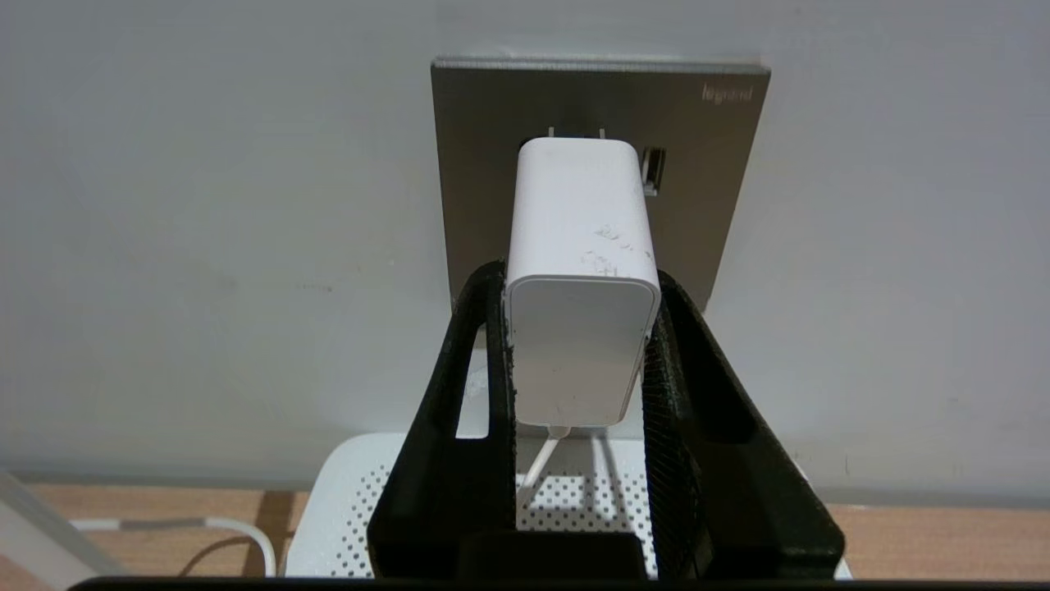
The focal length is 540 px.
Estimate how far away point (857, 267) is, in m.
0.173
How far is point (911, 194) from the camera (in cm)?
15.8
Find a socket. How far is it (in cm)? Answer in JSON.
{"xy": [491, 165], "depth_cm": 14.6}
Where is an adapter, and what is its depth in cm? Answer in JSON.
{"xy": [582, 296], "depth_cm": 10.4}
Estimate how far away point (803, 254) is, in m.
0.171
